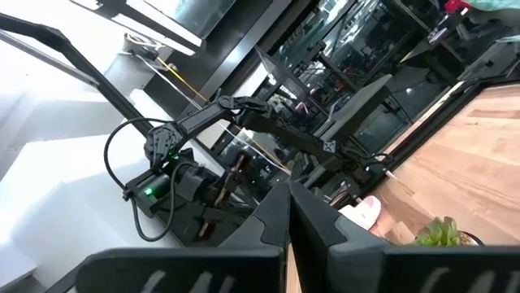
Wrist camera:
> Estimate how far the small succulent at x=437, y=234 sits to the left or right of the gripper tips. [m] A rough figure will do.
0.18 m right
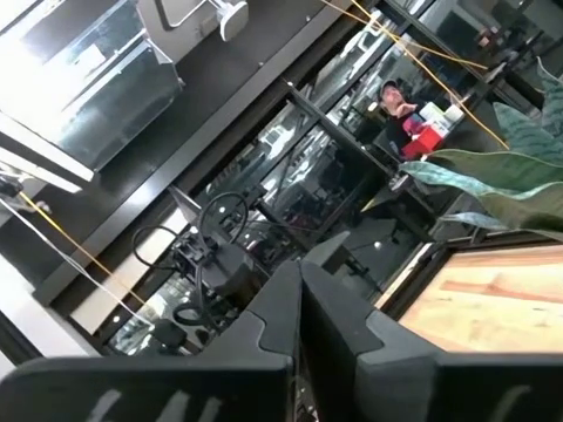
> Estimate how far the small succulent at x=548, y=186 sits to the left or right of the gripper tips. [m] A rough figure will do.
0.18 m right
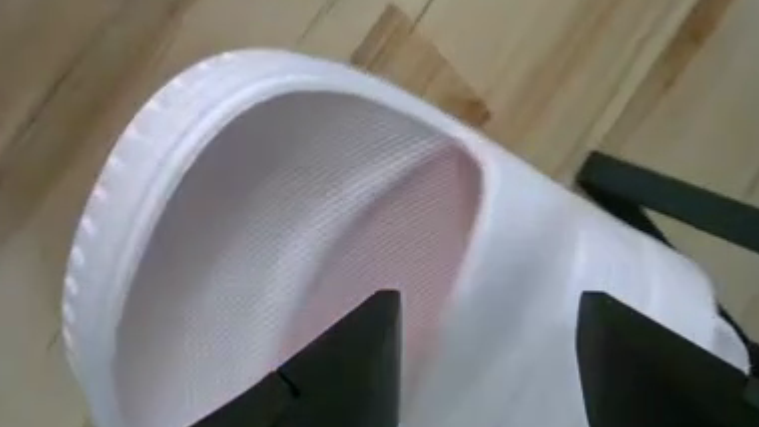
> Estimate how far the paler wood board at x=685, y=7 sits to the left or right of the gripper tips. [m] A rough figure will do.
0.07 m right
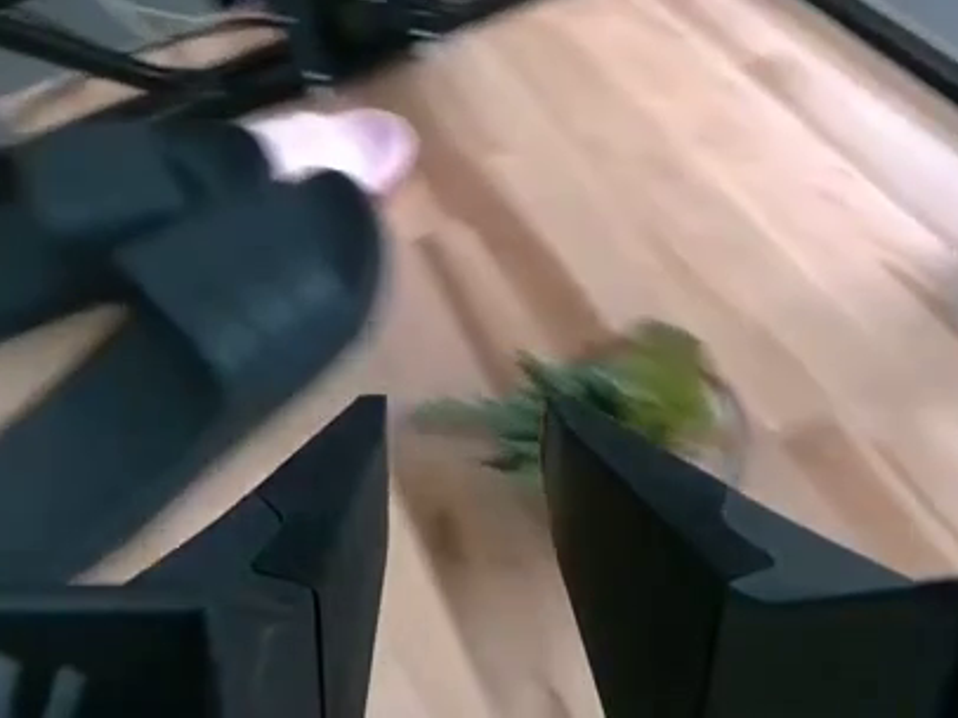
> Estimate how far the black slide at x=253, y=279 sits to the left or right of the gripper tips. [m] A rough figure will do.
0.08 m left
